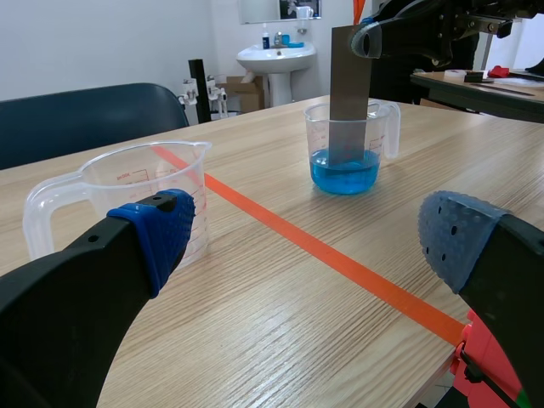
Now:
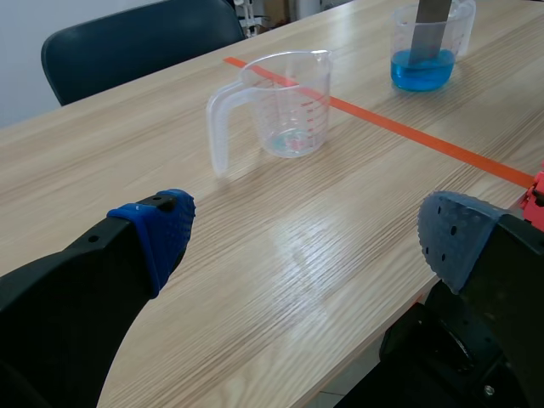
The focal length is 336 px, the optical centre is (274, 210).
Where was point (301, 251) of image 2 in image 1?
out of view
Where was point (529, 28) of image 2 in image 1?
[464, 137]
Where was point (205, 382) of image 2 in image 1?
out of view
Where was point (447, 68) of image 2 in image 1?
[370, 171]
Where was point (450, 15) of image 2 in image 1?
[370, 114]
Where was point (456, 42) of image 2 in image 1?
[375, 143]
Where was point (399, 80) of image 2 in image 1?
[318, 180]
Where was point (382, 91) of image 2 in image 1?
[300, 192]
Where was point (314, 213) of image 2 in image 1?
[140, 372]
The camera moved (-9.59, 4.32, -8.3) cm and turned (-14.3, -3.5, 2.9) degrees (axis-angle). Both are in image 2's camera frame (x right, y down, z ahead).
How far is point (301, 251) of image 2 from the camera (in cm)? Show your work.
Same point in image 1: out of view, so can't triangulate
Depth by eye ~ 26.7 cm
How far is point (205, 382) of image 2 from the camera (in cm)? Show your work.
Same point in image 1: out of view, so can't triangulate
Depth by eye ~ 20.2 cm
